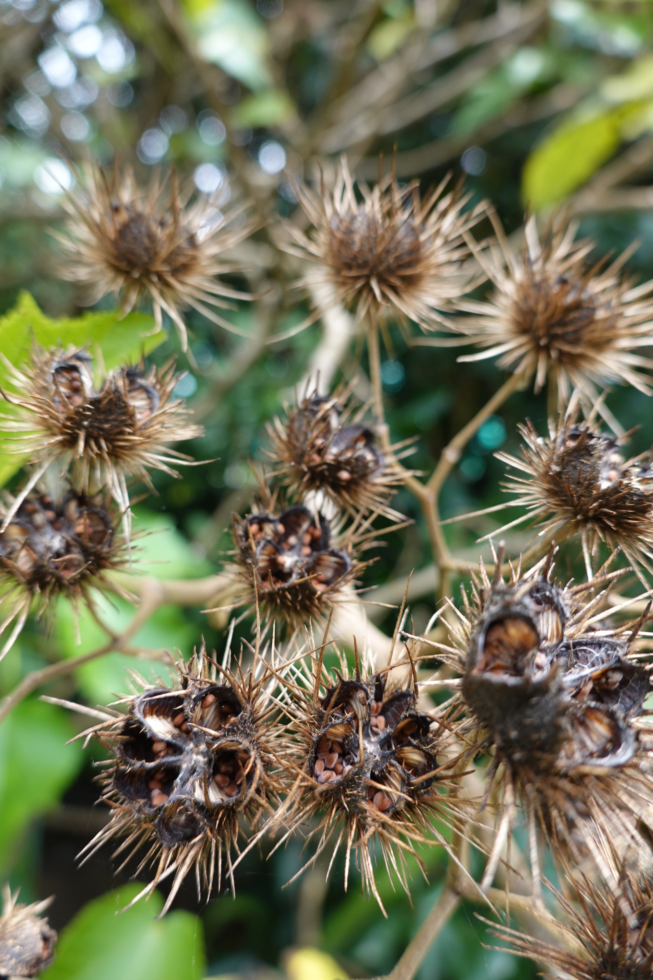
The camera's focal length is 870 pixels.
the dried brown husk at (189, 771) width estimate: 4.1 centimetres
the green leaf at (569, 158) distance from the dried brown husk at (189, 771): 25.7 centimetres
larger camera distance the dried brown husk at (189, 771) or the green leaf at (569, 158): the green leaf
